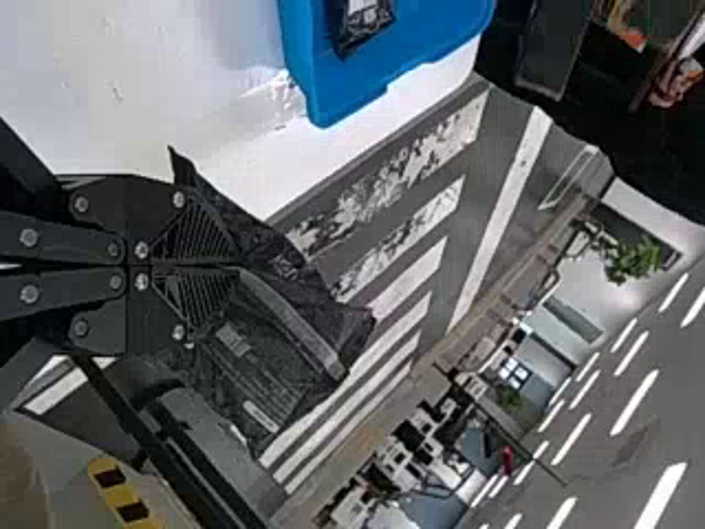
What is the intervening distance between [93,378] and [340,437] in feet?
15.504

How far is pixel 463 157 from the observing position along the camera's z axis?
10.484ft

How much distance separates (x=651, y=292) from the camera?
24.820 ft

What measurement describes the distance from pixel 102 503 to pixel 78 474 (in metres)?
0.169

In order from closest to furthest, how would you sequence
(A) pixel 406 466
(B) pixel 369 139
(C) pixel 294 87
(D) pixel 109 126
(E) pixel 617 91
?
(D) pixel 109 126
(C) pixel 294 87
(B) pixel 369 139
(E) pixel 617 91
(A) pixel 406 466

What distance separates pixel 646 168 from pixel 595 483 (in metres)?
4.809

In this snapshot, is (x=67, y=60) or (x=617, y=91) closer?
(x=67, y=60)

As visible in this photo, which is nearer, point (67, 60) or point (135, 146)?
point (67, 60)

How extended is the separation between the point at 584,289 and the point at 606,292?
0.354m

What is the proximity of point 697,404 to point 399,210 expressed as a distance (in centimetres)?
367.6

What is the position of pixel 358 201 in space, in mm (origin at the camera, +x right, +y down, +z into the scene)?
(33, -330, 2515)

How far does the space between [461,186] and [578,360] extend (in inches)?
236.35

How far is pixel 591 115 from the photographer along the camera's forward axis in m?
1.313

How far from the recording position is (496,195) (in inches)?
169.53

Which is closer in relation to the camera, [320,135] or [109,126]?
[109,126]

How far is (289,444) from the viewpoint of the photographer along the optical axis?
173.85 inches

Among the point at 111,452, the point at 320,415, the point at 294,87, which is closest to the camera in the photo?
the point at 294,87

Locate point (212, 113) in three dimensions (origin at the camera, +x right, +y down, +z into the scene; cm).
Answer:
(-14.4, -15.6, 50.3)

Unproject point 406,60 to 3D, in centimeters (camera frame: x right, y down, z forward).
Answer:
(6.3, -23.7, 54.9)

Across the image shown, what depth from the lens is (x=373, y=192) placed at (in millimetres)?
2566

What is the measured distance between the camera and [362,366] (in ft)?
15.124

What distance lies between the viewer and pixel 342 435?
19.549ft

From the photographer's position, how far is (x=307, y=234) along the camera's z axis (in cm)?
235.9
